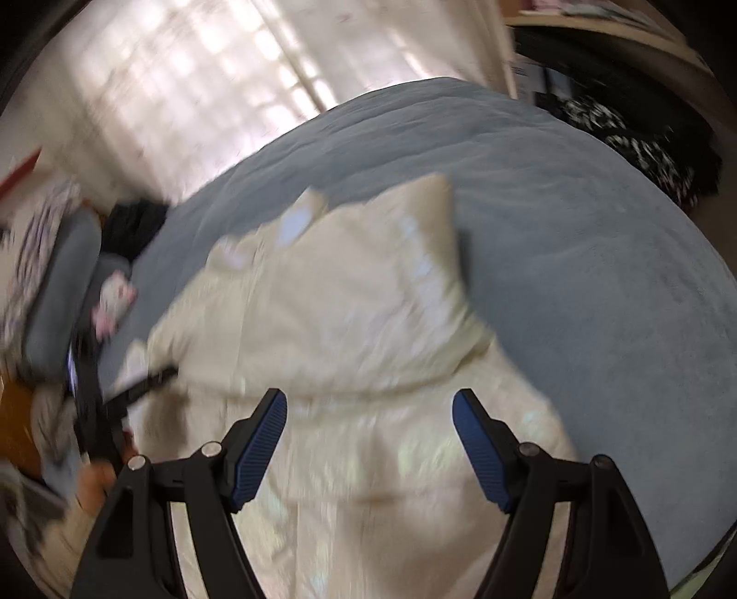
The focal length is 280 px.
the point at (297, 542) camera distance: 14.9 cm
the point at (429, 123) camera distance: 53.0 cm
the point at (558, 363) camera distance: 18.6 cm
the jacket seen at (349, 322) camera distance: 23.3 cm
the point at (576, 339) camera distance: 18.9 cm
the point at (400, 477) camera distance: 15.7 cm
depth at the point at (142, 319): 59.2 cm
